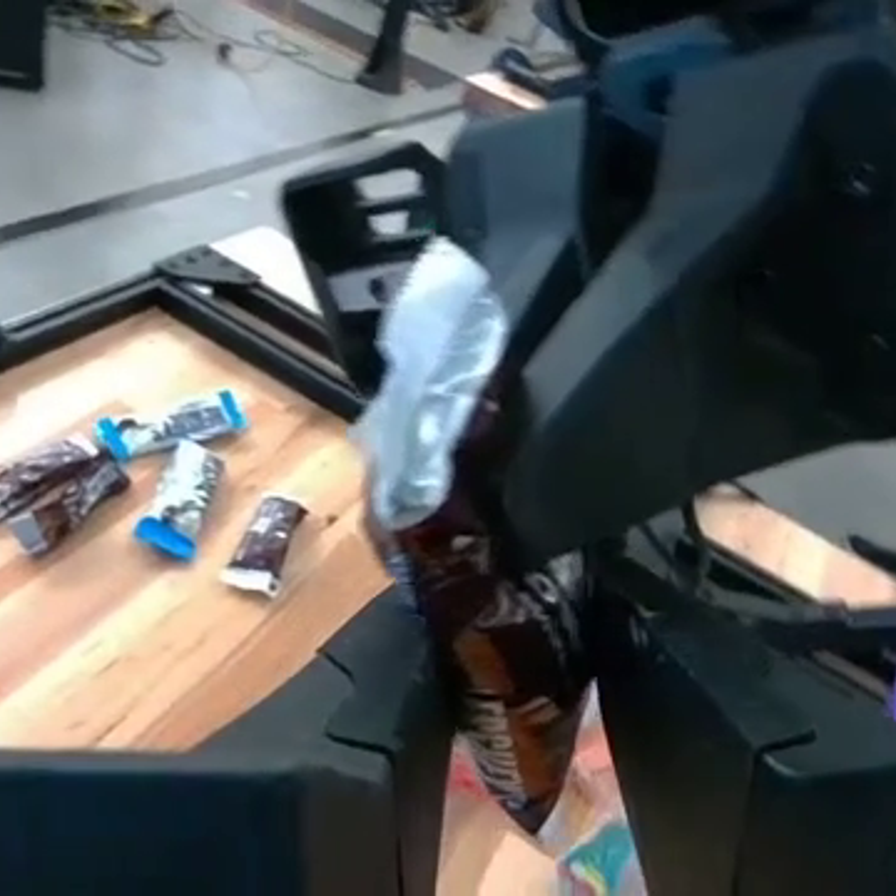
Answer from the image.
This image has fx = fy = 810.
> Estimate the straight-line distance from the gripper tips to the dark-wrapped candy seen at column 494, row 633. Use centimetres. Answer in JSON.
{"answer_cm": 2.4}
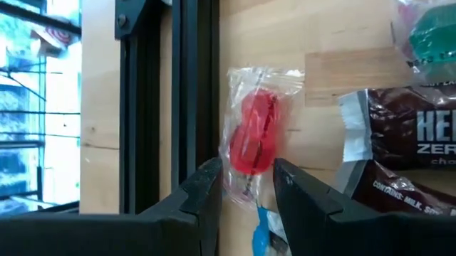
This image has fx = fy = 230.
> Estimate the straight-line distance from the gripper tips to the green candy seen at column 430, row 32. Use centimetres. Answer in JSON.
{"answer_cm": 8.3}
